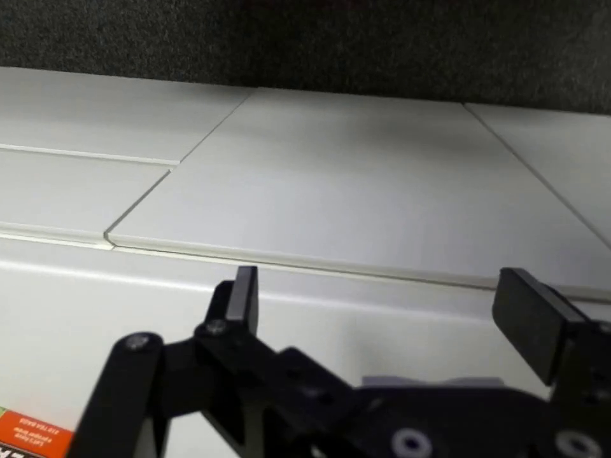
For this image, determine the depth of the surface at (186, 316).
335mm.
Where along the depth axis is the surface at (540, 104), counting from the camera?
1026mm.
Give the 3D distance separating the surface at (539, 170) and the surface at (116, 196).
510mm.
How far away from the viewer does the surface at (174, 163) sit?
556mm.
I want to know how far the surface at (116, 196) is from the camera.
454mm.
Relative to the camera, is the surface at (551, 200) farther off than the surface at (539, 170)?
Nope.
The surface at (103, 39) — depth?
1072mm.
How far is the surface at (551, 200) located from the surface at (540, 104)?
611mm.
